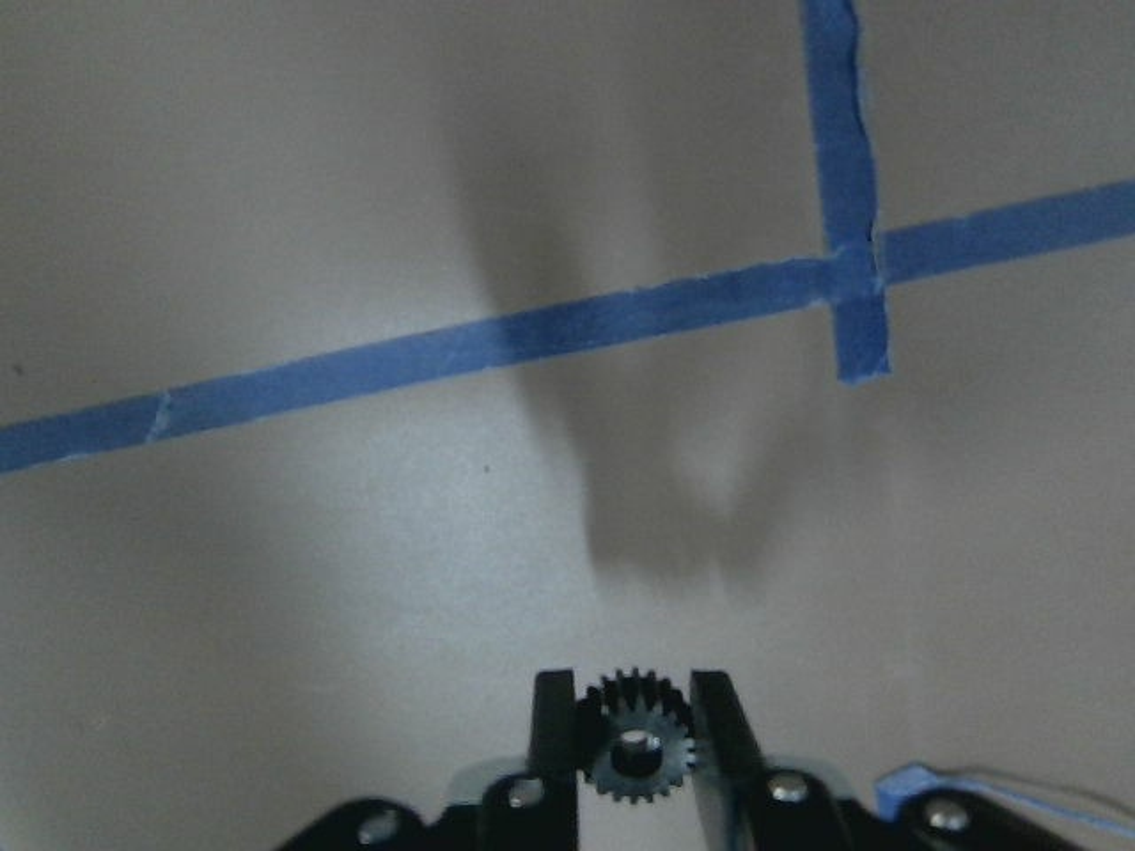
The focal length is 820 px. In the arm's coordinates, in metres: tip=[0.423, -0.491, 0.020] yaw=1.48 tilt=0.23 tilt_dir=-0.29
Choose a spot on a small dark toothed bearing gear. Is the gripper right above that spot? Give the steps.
Small dark toothed bearing gear: at (639, 754)
Where the gripper would land: (631, 722)
Gap right in the image ~ 0.001 m
Gap up in the image ~ -0.001 m
Image right, in the arm's axes = (cos(yaw), sin(yaw)) = (cos(1.48), sin(1.48)) = (0.091, 0.996)
Image up, in the arm's axes = (-sin(yaw), cos(yaw)) = (-0.996, 0.091)
Move = gap right * image right + gap up * image up = 0.001 * (0.091, 0.996) + (-0.001) * (-0.996, 0.091) = (0.001, 0.001) m
New position = tip + move = (0.423, -0.491) + (0.001, 0.001) = (0.424, -0.490) m
Length of the move = sqrt(0.001**2 + 0.001**2) = 0.001 m
Lined up (within 0.02 m)? 0.001 < 0.02, so yes
